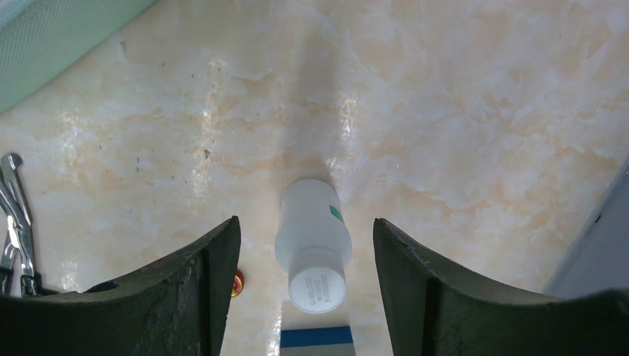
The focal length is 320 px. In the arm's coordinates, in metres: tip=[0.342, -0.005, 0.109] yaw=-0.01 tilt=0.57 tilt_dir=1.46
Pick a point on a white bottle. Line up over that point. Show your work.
White bottle: pixel (313, 241)
Where the gripper would land: (300, 170)
Gap right in the image ≈ 0.004 m
Gap up in the image ≈ -0.016 m
Image right, in the arm's axes = (cos(yaw), sin(yaw)) = (cos(-0.01), sin(-0.01)) = (1.000, -0.010)
Image up, in the arm's axes = (-sin(yaw), cos(yaw)) = (0.010, 1.000)
Move = gap right × image right + gap up × image up = 0.004 × (1.000, -0.010) + (-0.016) × (0.010, 1.000) = (0.004, -0.016) m
Goal = tip + move = (0.342, -0.005) + (0.004, -0.016) = (0.346, -0.021) m
Distance to move = √(0.004² + (-0.016)²) = 0.016 m
Lined up before moving (within 0.02 m)? 0.016 < 0.02, so yes
